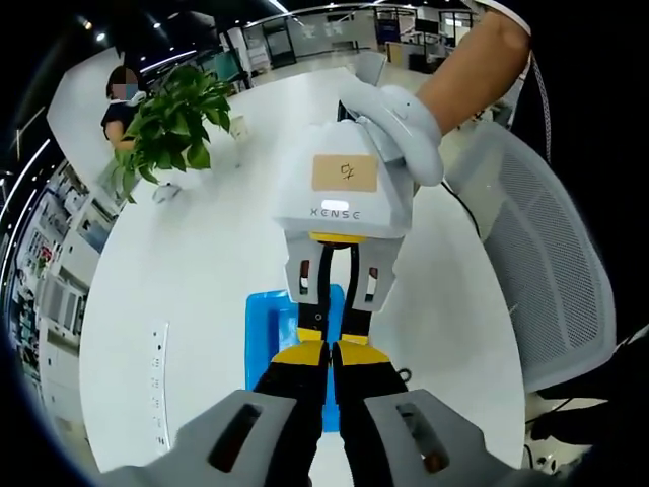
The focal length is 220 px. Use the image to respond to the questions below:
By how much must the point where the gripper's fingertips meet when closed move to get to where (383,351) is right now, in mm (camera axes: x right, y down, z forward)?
(65, 75, 123)

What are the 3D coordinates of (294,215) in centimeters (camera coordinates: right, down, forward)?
(-1.4, -1.2, 8.5)

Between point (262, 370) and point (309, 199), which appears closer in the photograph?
point (309, 199)

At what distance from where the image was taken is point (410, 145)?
0.076 m

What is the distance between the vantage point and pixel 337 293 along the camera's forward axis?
24.5 centimetres

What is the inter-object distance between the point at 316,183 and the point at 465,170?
396 mm

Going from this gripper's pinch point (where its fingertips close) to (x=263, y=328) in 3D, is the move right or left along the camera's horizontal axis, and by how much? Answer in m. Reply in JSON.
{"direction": "left", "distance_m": 0.091}

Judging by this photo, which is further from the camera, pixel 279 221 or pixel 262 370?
pixel 262 370

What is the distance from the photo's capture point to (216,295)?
31.9 centimetres

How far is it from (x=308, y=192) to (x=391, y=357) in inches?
9.27

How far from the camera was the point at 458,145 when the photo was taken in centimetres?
158.6

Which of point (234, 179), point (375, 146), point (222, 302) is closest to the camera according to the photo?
point (375, 146)

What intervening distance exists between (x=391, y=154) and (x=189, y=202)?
0.581 meters

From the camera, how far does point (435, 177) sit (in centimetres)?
8.1

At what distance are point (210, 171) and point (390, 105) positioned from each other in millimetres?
637

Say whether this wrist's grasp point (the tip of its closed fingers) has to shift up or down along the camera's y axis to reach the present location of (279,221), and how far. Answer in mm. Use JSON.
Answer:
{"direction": "up", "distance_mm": 68}

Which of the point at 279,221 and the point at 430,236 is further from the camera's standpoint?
the point at 430,236

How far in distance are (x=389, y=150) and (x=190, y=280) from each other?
40.7cm

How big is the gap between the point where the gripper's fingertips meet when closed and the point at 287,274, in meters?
0.068

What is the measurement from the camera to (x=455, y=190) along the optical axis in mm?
378

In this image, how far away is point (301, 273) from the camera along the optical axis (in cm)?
16.0

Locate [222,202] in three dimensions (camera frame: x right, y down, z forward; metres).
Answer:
(-0.249, -0.098, 0.451)

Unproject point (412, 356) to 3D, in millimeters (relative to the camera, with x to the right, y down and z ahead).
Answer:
(104, 140, 227)

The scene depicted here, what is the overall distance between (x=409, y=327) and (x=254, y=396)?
0.240 m

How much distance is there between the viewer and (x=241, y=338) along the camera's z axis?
27.4 cm

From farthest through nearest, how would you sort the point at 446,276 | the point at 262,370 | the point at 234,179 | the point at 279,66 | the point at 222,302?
the point at 279,66 > the point at 234,179 > the point at 222,302 > the point at 446,276 > the point at 262,370

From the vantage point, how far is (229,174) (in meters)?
0.516
